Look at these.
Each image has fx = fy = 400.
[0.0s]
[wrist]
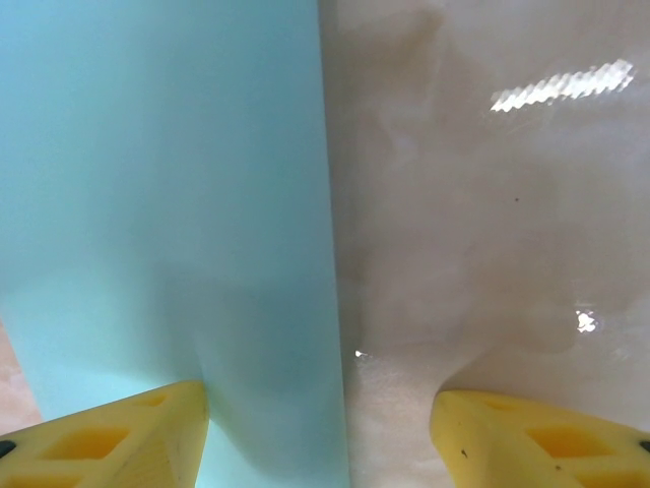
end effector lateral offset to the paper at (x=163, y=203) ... 0.03 m to the left
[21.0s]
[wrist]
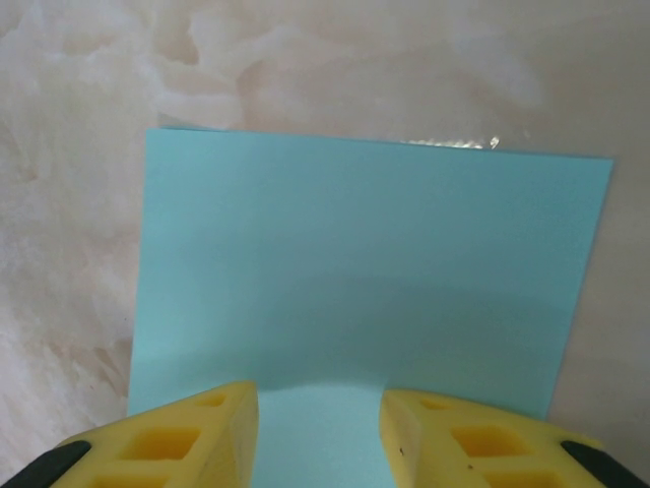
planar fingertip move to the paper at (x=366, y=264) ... 0.01 m to the right and 0.03 m up
